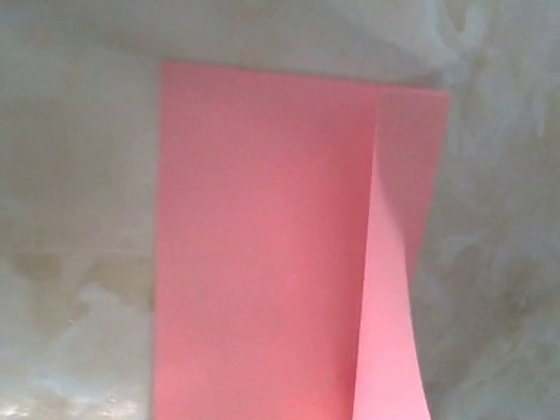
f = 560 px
What's the distance from my viewpoint to the spot at (539, 30) in centimeters? Round it. Number only.
21
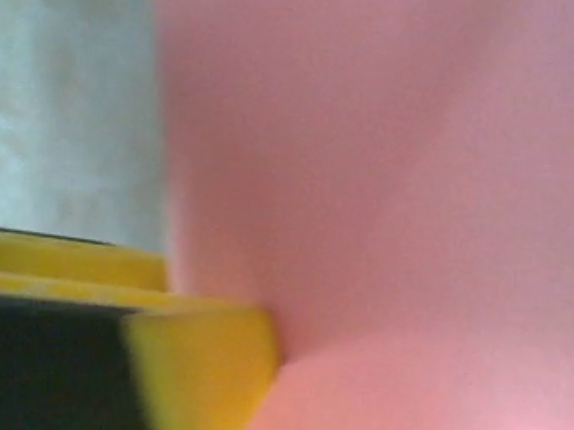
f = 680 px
What's the distance from my viewpoint to the spot at (413, 271) in centimeters? Round it. Number only.
13
